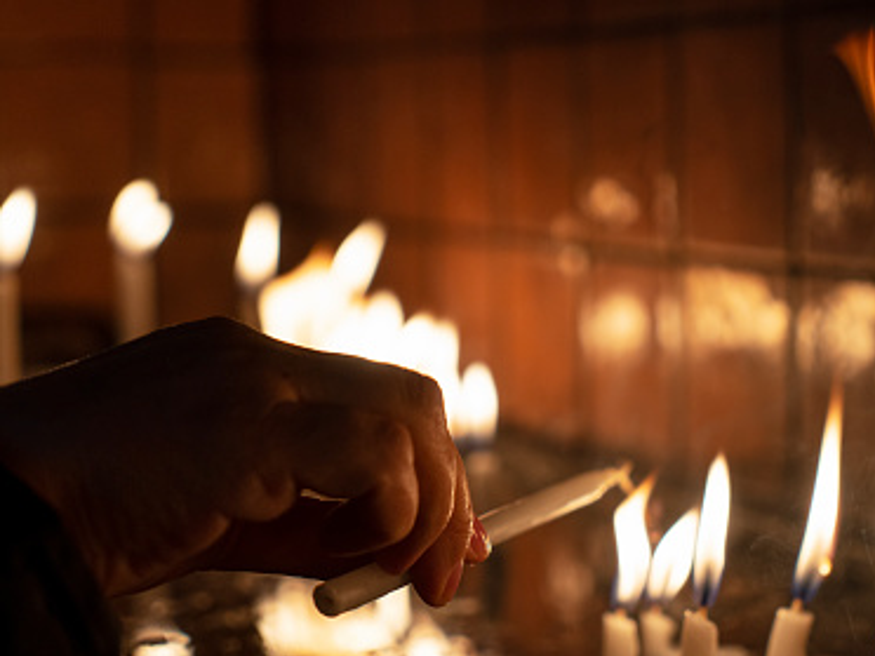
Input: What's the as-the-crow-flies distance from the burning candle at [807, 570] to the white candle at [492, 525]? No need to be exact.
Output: I get 4 in.
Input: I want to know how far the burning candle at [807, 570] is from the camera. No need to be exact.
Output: About 28 in.
